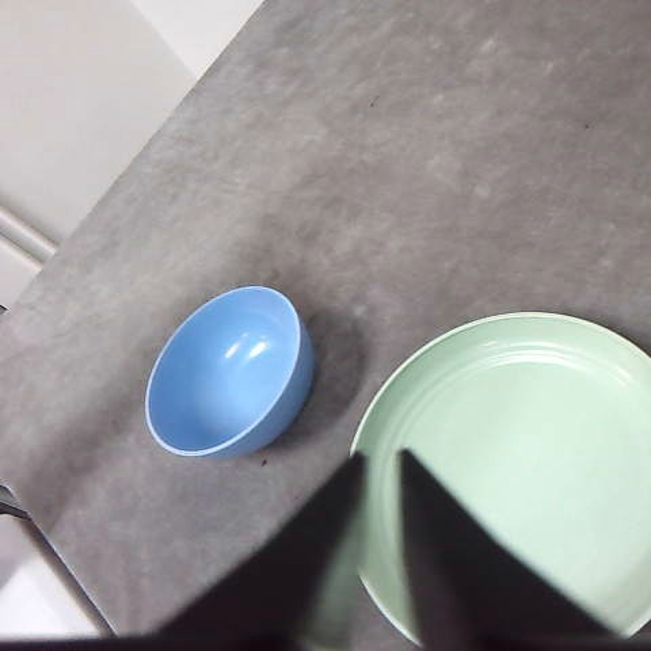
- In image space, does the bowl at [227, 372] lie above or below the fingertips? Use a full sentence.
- In the photo, the bowl at [227, 372] is above the fingertips.
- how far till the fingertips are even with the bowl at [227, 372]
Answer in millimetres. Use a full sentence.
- The forward offset of the bowl at [227, 372] from the gripper's fingertips along the tool axis is 346 mm.
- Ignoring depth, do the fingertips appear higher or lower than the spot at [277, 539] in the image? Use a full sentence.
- The fingertips are higher in the image.
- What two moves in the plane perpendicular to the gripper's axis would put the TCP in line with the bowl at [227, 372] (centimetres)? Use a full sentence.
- It's 12.4 cm left and 14.5 cm down in the gripper's frame.
